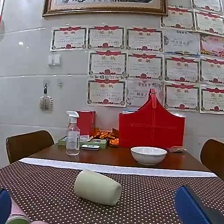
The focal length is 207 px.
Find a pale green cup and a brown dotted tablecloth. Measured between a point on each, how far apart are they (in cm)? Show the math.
Pale green cup: at (96, 192), depth: about 49.2 cm
Brown dotted tablecloth: at (58, 200), depth: about 51.8 cm
Difference in the image plane: about 10.6 cm
Depth difference = 51.8 - 49.2 = 2.6 cm
Straight-line distance = sqrt(difference in the image plane^2 + depth difference^2) = sqrt(10.6^2 + 2.6^2) = 10.9 cm
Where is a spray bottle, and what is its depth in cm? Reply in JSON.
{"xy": [72, 137], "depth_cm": 102.3}
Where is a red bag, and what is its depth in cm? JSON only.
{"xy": [150, 127], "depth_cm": 122.6}
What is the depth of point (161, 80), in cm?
137.2
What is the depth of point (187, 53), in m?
1.311
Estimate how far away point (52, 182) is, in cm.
63.9
